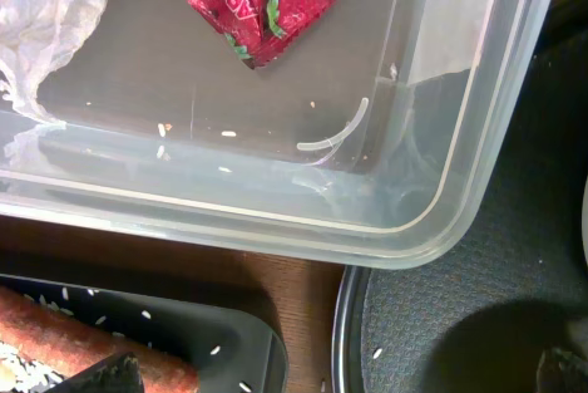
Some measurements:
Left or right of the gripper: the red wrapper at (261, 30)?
left
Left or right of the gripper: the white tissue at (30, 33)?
left
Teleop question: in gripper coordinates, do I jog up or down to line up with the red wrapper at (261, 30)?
up
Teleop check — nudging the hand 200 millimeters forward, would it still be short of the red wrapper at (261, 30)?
No.
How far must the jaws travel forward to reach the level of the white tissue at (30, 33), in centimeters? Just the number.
10.5
